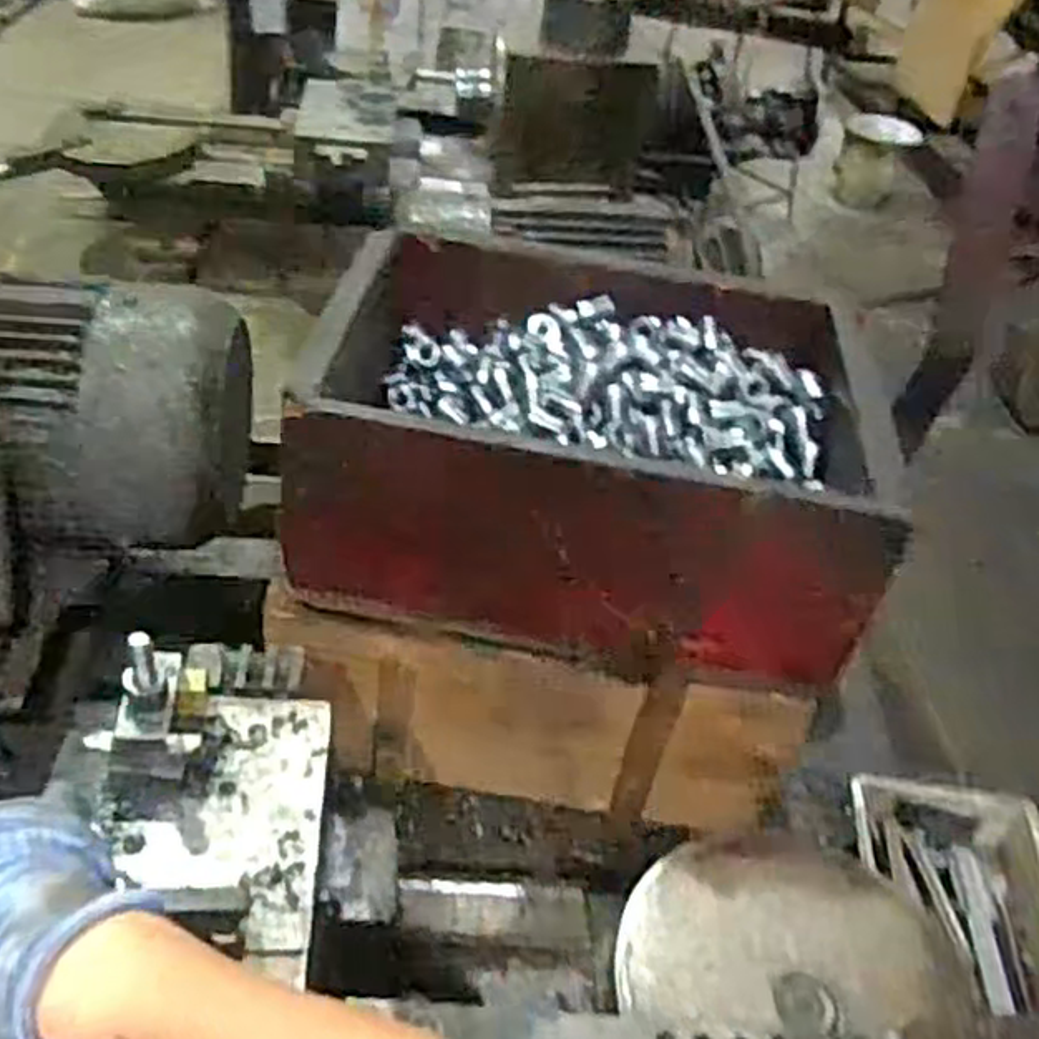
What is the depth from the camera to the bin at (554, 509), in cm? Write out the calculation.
Opposite edges: (283, 409), (909, 517)
Physical size across the view ~ 42.1 cm
Apparent size = sqrt((909 - 283)**2 + (517 - 409)**2) = 635 px
Focal length ~ 1050 px
Distance = focal length * physical size / apparent size = 1050 * 42.1 / 635 = 69.6 cm
